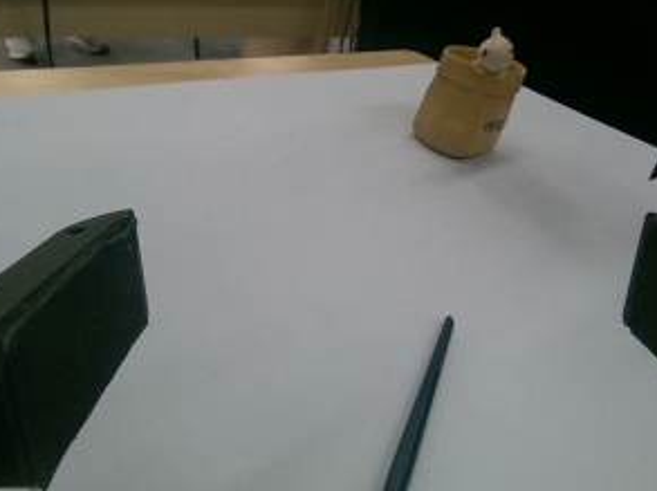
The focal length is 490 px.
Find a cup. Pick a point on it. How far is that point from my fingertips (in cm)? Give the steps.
Where the fingertips would meet: pixel (377, 230), depth ≈ 11.2 cm
Cup: pixel (469, 104), depth ≈ 39.5 cm
Forward = object depth - fingertip depth = 39.5 - 11.2 = 28.3 cm
Right of the fingertips ≈ 10.0 cm
Down from the fingertips ≈ -9.8 cm
Total distance = sqrt(forward^2 + right^2 + down^2) = sqrt(28.3^2 + 10.0^2 + (-9.8)^2) = 31.6 cm
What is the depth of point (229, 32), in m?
1.737
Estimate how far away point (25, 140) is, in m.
0.308
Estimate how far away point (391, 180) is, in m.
0.366
